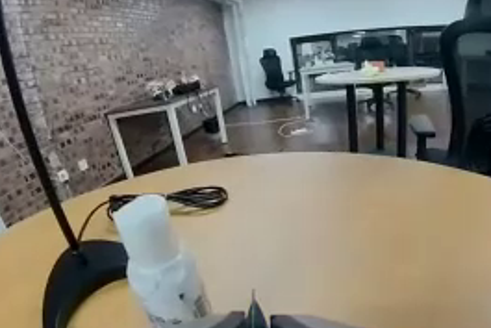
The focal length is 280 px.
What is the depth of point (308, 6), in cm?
468.5
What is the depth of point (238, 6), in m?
4.928
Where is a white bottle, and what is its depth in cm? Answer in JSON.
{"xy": [151, 258], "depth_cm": 13.6}
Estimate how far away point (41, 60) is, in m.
1.886
